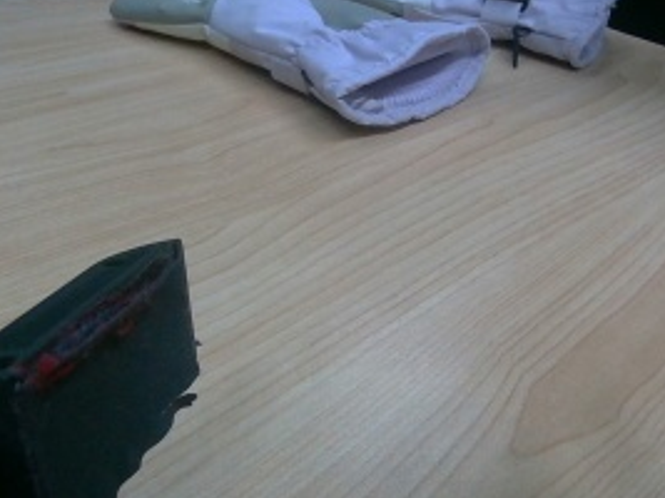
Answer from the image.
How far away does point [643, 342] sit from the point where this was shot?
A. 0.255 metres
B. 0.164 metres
B
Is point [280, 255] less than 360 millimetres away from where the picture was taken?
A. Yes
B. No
A
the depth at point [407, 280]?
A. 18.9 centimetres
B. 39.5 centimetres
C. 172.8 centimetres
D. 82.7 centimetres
A
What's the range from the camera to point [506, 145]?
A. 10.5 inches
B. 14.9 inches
A
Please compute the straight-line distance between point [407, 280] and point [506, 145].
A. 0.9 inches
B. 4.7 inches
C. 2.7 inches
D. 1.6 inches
B
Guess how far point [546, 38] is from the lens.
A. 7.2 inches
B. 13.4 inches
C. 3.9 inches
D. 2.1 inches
B
